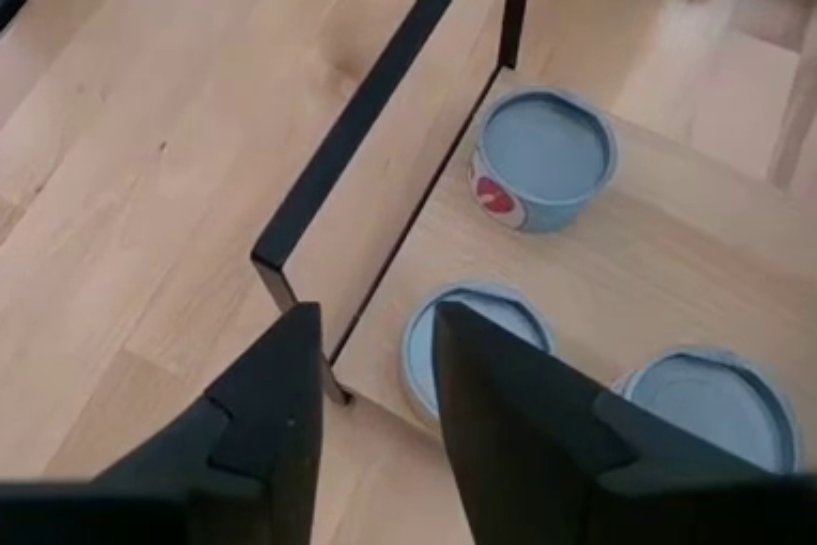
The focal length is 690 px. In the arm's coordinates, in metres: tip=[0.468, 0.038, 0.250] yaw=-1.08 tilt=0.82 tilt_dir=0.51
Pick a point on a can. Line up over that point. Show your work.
Can: at (698, 385)
Spot straight below the gripper: (349, 489)
Error right in the picture ≈ 0.129 m
Error up in the picture ≈ 0.027 m
Picture right, in the arm's axes = (cos(yaw), sin(yaw)) = (cos(-1.08), sin(-1.08)) = (0.471, -0.882)
Picture up, in the arm's axes = (-sin(yaw), cos(yaw)) = (0.882, 0.471)
Move = error right * picture right + error up * picture up = 0.129 * (0.471, -0.882) + 0.027 * (0.882, 0.471) = (0.085, -0.101) m
Goal = tip + move = (0.468, 0.038) + (0.085, -0.101) = (0.553, -0.063) m
Distance to move = sqrt(0.085^2 + (-0.101)^2) = 0.132 m
Already lined up (within 0.02 m)? 0.132 >= 0.02, so no
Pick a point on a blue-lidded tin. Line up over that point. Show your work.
Blue-lidded tin: at (546, 150)
Spot straight below the gripper: (349, 489)
Error right in the picture ≈ 0.095 m
Error up in the picture ≈ 0.146 m
Picture right, in the arm's axes = (cos(yaw), sin(yaw)) = (cos(-1.08), sin(-1.08)) = (0.471, -0.882)
Picture up, in the arm's axes = (-sin(yaw), cos(yaw)) = (0.882, 0.471)
Move = error right * picture right + error up * picture up = 0.095 * (0.471, -0.882) + 0.146 * (0.882, 0.471) = (0.174, -0.015) m
Goal = tip + move = (0.468, 0.038) + (0.174, -0.015) = (0.642, 0.023) m
Distance to move = sqrt(0.174^2 + (-0.015)^2) = 0.175 m
Already lined up (within 0.02 m)? 0.175 >= 0.02, so no
